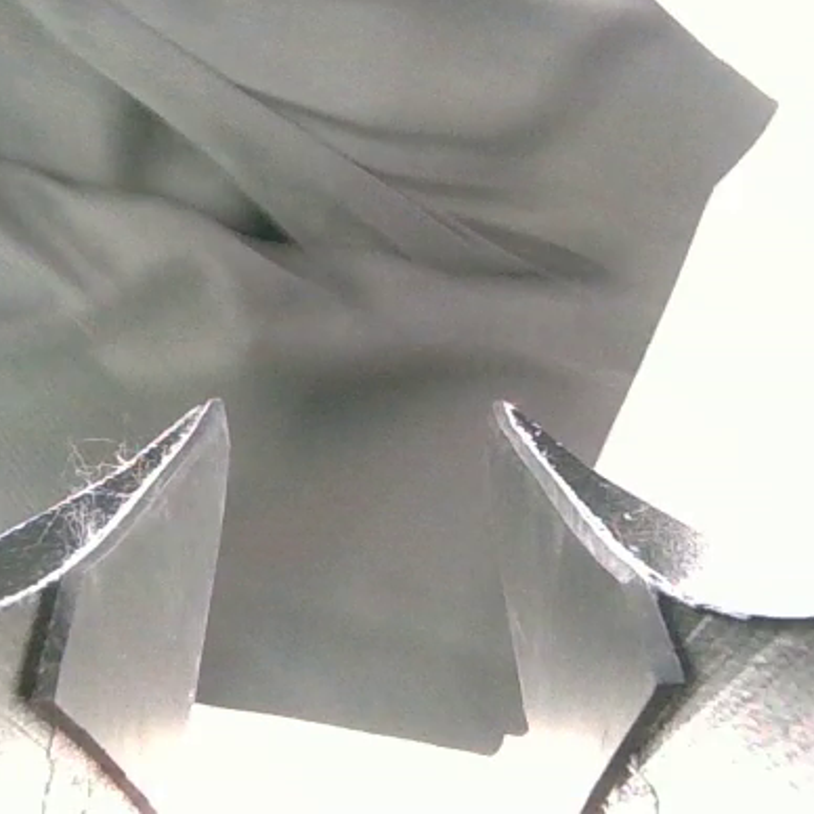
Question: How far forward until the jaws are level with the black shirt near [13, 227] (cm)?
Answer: Roughly 5.0 centimetres

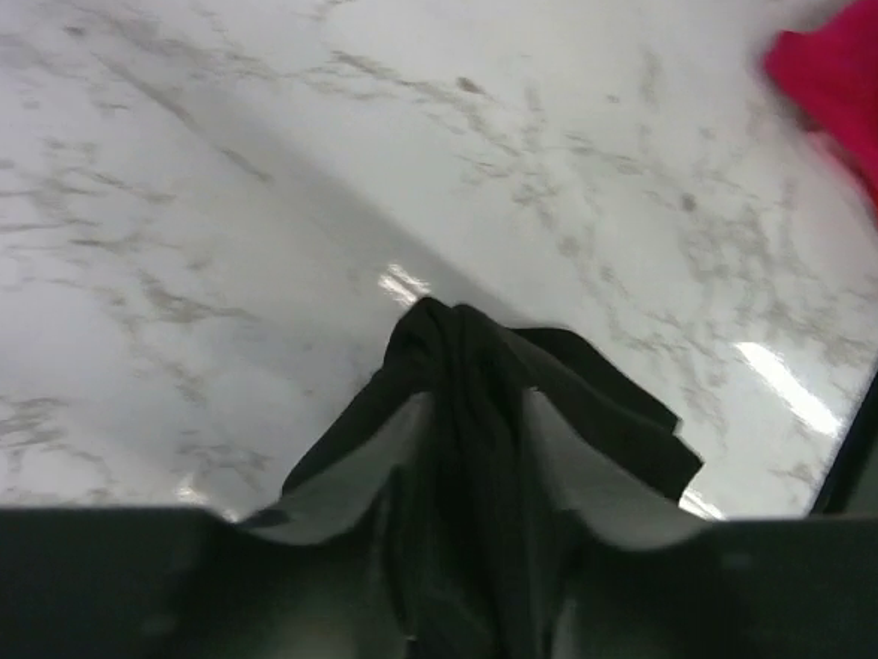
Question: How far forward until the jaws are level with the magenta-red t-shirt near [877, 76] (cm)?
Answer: Roughly 28.8 centimetres

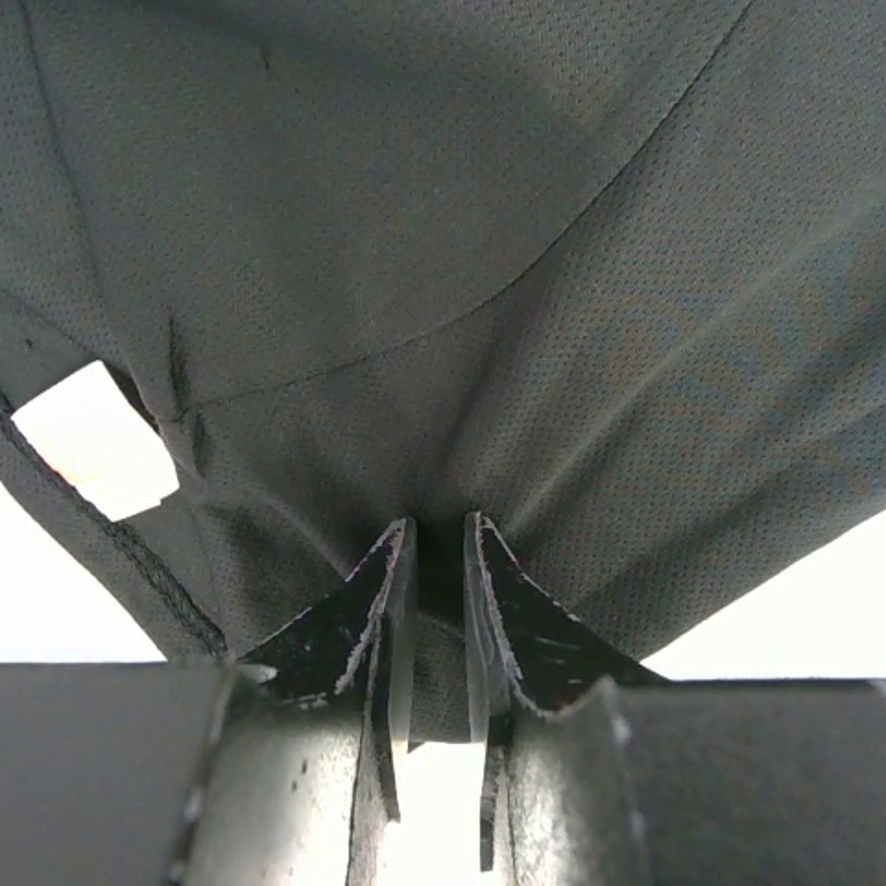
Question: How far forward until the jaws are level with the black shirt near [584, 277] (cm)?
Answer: Roughly 2.1 centimetres

